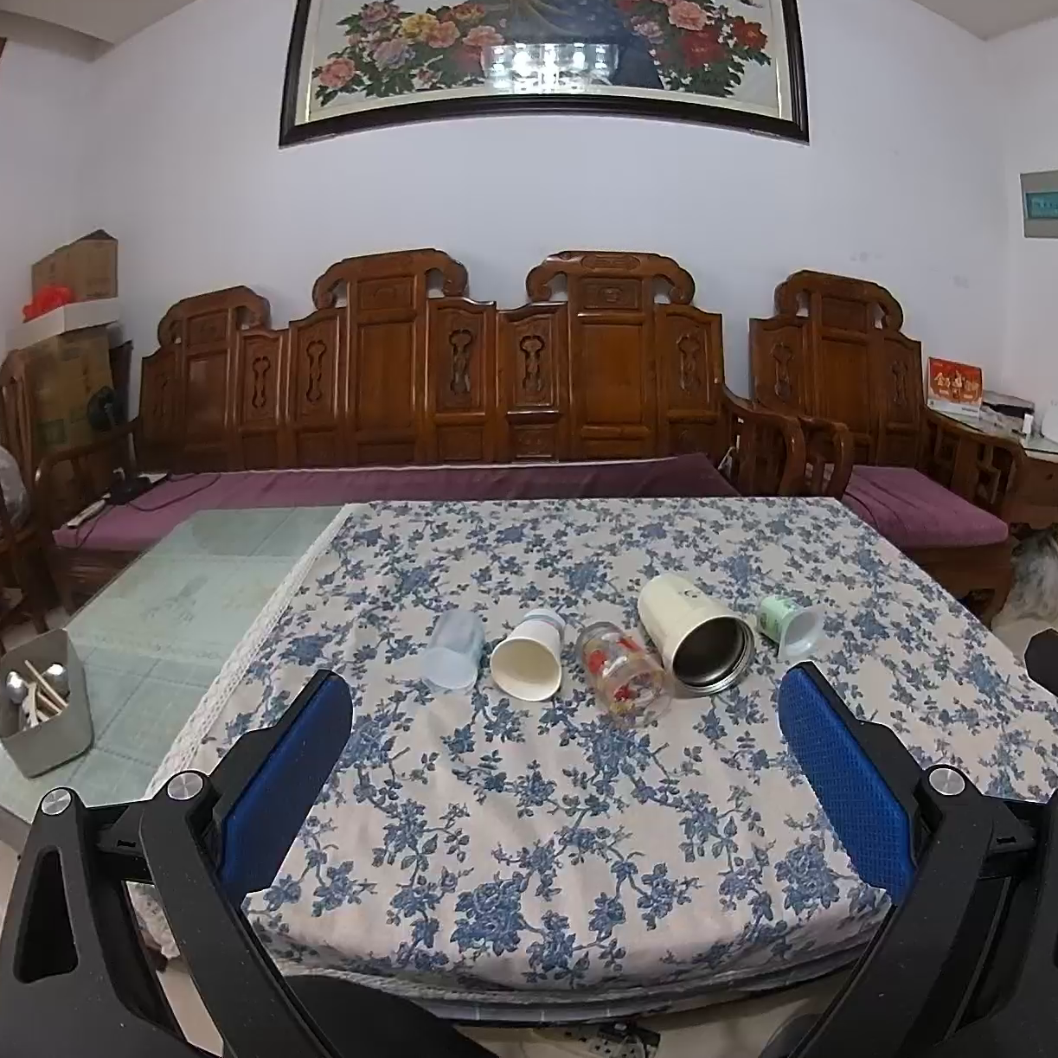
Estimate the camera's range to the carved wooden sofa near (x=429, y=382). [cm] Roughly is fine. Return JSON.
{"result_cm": 160}
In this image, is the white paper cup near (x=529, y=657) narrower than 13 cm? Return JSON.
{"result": true}
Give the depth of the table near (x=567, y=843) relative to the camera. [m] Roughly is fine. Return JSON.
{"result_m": 0.36}
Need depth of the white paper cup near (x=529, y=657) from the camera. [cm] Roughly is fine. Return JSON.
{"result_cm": 51}
